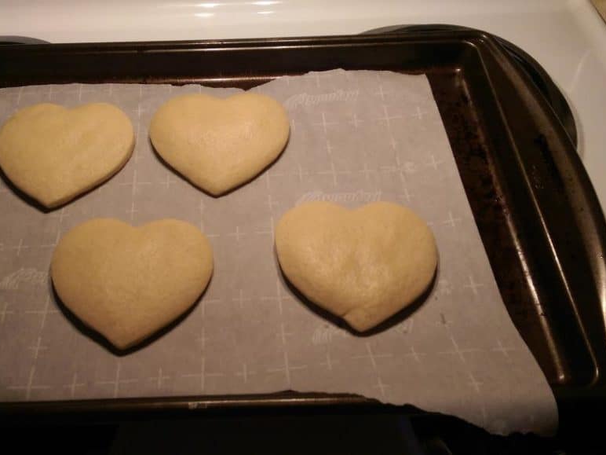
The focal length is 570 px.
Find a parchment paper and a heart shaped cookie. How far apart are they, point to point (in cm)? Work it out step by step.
Parchment paper: at (247, 292), depth: about 37.7 cm
Heart shaped cookie: at (357, 258), depth: about 37.6 cm
Difference across the image: about 7.6 cm
Depth difference = 37.7 - 37.6 = 0.1 cm
Straight-line distance = sqrt(difference across the image^2 + depth difference^2) = sqrt(7.6^2 + 0.1^2) = 7.6 cm
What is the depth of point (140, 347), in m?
0.357
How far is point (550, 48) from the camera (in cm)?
52.3
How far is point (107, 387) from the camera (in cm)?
34.0
